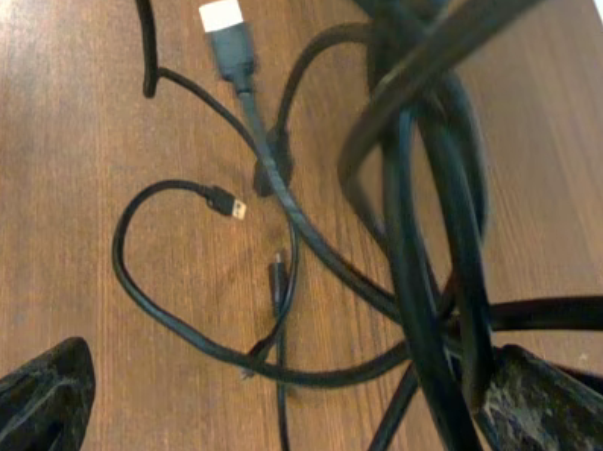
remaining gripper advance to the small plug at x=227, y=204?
Estimated 26.6 centimeters.
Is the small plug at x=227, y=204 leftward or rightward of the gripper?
My answer: left.
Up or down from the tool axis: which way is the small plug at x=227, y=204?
It's down.
